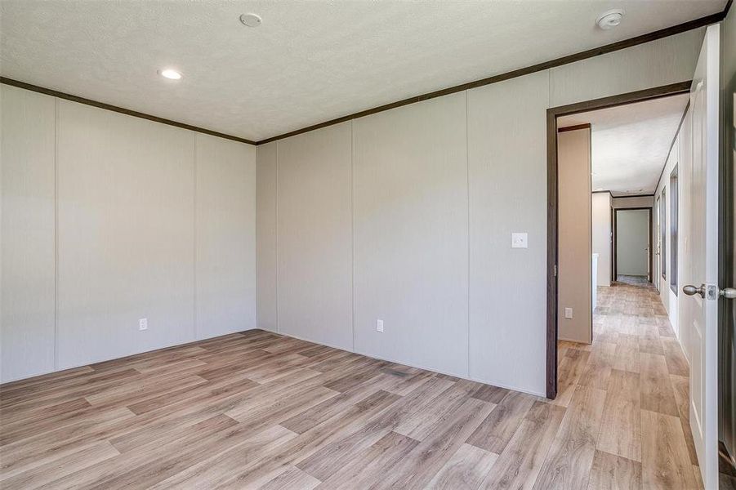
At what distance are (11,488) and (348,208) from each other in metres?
3.15

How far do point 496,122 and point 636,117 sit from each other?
6.37 ft

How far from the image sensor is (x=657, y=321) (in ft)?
18.1

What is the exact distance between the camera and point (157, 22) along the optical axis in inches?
89.0

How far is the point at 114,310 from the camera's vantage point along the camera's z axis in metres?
3.75

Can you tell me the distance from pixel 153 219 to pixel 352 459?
3.38 meters

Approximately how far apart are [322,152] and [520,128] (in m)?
2.26

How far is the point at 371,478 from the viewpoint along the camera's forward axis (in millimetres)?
1898

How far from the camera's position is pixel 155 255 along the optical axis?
406 cm

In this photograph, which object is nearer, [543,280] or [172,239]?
[543,280]

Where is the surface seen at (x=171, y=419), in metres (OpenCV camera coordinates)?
(-1.36, 1.21, 2.53)

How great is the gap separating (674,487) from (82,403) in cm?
379

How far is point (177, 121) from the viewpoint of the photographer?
4.16 m

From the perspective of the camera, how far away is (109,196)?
371cm

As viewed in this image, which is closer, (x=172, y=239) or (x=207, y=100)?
(x=207, y=100)

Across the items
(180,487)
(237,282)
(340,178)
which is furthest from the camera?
(237,282)

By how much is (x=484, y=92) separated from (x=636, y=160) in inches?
168

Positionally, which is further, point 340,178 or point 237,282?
point 237,282

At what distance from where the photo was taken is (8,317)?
10.2 ft

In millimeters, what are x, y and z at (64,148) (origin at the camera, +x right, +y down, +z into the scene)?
(-2838, -904, 3406)

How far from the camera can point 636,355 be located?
3879 mm

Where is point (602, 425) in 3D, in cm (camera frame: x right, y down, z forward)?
(155, 119, 241)

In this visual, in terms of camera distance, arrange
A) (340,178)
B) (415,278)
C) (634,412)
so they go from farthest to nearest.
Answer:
(340,178) → (415,278) → (634,412)
